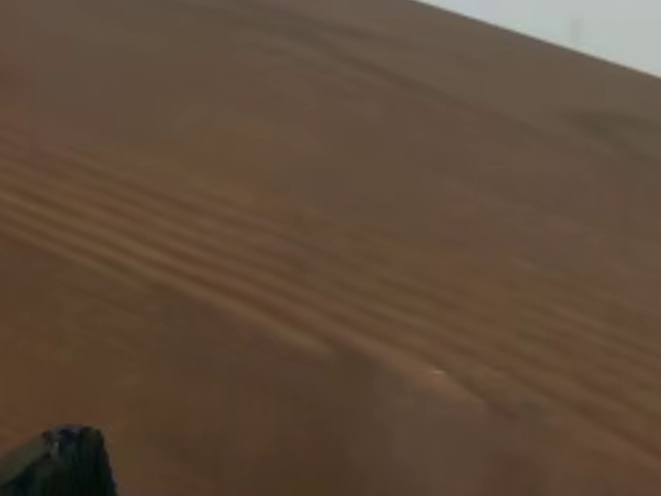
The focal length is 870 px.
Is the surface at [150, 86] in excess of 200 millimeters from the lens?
Yep.

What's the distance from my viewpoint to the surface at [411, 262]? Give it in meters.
Roughly 0.387 meters.

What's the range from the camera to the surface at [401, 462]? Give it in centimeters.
Roughly 30.3 centimeters.

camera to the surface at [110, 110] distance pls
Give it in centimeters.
Roughly 45.2 centimeters.

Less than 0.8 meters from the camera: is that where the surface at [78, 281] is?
Yep.

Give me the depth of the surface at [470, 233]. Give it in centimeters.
Roughly 40.9 centimeters.

